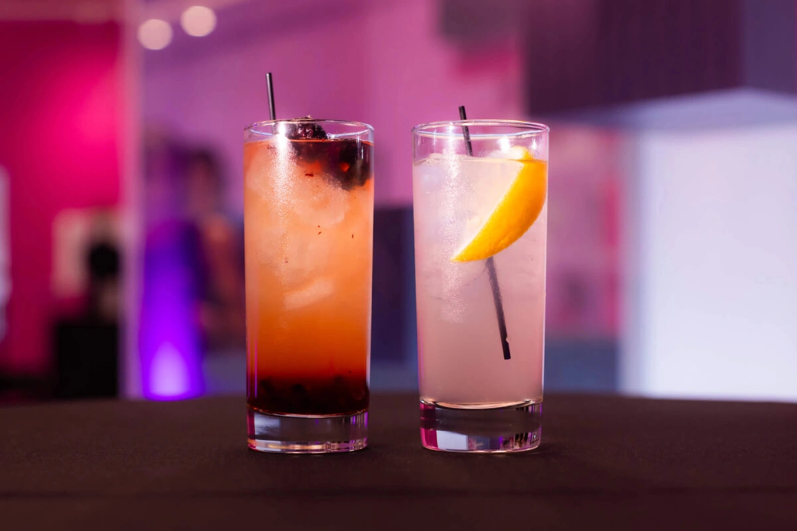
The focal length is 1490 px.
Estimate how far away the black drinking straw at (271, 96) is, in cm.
71.6
